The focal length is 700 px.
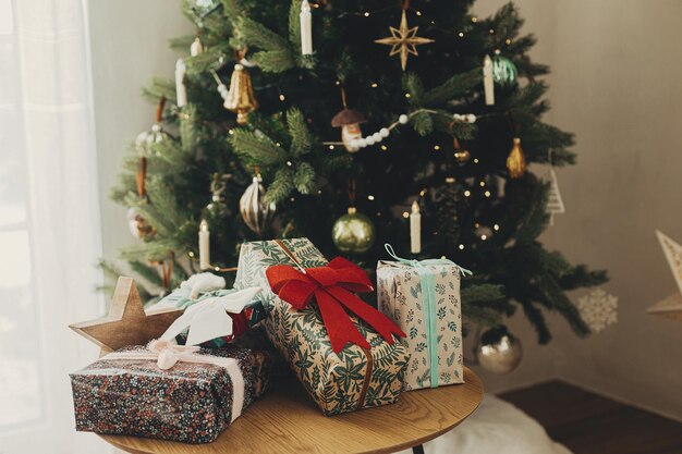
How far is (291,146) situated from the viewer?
1.47 m

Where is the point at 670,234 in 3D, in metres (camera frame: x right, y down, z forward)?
(1.06, 0.02, 2.25)

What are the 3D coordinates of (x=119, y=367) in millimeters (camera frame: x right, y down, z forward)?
(-302, 191, 951)

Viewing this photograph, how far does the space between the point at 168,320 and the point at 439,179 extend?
32.6 inches

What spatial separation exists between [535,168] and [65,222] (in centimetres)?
163

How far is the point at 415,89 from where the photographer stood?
1.45 metres

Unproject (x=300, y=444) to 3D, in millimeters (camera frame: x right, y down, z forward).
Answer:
(-53, 281, 902)

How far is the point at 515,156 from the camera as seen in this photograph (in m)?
1.64

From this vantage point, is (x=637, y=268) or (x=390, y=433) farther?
(x=637, y=268)

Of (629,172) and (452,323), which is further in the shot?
(629,172)

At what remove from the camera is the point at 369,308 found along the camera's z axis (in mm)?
1036

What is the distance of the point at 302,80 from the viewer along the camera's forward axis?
1688mm

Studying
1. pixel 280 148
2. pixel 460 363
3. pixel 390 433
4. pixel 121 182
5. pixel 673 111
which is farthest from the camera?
pixel 673 111

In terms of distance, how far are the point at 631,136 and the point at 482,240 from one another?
1.00m

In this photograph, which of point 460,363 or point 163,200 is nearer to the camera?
point 460,363

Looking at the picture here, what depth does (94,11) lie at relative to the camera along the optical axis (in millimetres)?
1788

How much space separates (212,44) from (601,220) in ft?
4.97

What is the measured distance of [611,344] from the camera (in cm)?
250

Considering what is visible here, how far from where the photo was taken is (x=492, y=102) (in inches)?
61.4

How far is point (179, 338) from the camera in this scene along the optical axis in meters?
1.06

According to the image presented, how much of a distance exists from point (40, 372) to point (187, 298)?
81cm

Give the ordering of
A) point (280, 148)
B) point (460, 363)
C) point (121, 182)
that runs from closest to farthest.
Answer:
point (460, 363) → point (280, 148) → point (121, 182)

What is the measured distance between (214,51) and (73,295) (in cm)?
71
